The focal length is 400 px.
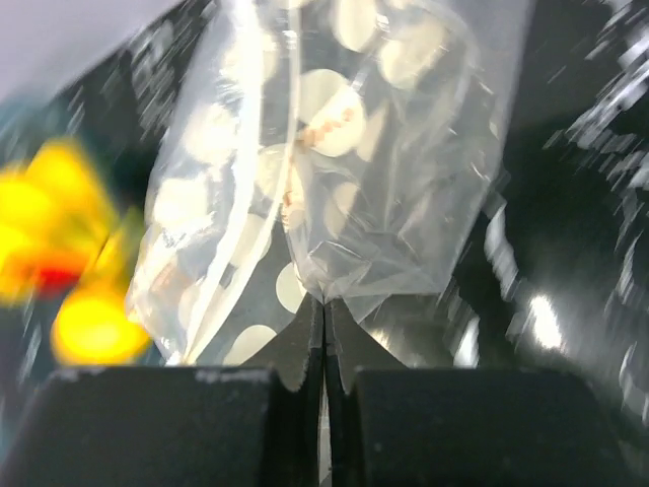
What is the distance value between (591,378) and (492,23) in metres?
0.223

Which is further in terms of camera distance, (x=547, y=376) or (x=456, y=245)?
(x=456, y=245)

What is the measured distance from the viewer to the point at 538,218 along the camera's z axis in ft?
0.777

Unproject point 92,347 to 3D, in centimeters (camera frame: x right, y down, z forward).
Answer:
(-18.7, 7.9, 31.2)

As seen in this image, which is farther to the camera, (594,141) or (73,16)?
(73,16)

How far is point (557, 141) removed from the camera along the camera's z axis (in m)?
0.233

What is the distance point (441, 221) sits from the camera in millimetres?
259

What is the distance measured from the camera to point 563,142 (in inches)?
9.12

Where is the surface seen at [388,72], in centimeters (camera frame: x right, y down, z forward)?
(3.8, -11.0, 24.7)

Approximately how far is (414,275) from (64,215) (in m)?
0.263

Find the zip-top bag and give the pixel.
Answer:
[335,152]

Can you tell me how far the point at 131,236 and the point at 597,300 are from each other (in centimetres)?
32.6

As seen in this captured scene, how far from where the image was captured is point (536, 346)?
0.777 ft

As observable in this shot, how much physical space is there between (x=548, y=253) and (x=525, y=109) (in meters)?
0.089

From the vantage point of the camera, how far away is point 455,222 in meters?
0.256

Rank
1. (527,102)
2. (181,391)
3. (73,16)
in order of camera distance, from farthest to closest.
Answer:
(73,16) > (527,102) > (181,391)

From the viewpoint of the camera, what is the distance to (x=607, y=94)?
0.729 feet

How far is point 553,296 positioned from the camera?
0.766ft
